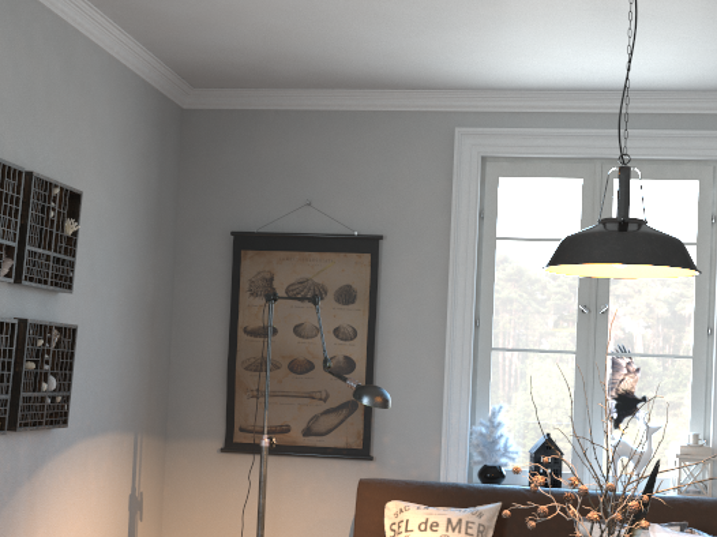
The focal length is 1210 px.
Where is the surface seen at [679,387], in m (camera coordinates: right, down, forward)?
(1.57, 0.59, 5.89)

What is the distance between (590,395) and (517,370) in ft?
1.26

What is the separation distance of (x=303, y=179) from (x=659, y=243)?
285 cm

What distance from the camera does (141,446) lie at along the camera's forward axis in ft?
19.2

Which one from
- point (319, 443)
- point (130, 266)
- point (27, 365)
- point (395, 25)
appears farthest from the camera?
point (319, 443)

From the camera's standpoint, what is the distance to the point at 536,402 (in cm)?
600

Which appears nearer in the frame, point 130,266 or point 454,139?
point 130,266

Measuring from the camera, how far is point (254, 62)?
573cm

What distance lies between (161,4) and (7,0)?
70cm

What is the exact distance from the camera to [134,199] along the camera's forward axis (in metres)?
5.70

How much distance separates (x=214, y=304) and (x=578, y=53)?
88.3 inches

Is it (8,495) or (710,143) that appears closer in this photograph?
(8,495)

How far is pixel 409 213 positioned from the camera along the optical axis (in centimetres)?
615

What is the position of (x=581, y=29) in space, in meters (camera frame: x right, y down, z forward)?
(0.91, -0.97, 4.97)

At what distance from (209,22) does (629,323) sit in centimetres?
250

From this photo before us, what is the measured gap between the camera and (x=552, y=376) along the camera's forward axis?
6.00 meters

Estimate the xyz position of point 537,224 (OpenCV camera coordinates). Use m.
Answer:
(0.90, -0.22, 6.08)

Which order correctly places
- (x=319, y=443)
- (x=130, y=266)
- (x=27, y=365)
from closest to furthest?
(x=27, y=365) → (x=130, y=266) → (x=319, y=443)

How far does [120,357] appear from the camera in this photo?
556cm

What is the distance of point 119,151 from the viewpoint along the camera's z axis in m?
5.50

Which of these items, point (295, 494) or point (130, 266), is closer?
point (130, 266)

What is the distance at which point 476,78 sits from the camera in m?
5.84

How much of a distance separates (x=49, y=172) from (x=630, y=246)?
91.4 inches
